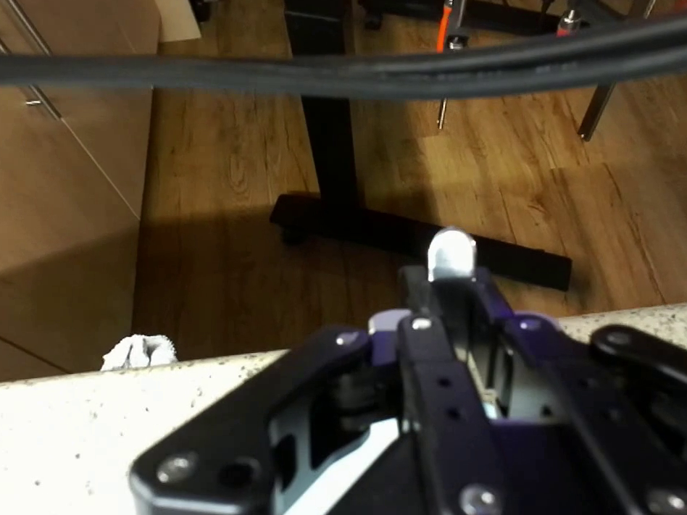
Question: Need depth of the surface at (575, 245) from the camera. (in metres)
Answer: About 1.205 m from the camera.

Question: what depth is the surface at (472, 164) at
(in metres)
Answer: 1.333 m, roughly.

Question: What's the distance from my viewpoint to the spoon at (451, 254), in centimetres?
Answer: Around 16.2 cm.

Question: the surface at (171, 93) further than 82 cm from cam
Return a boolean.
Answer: true

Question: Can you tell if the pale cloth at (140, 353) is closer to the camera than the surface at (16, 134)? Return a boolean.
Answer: true

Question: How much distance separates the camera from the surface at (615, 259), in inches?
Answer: Maybe 46.5 in.

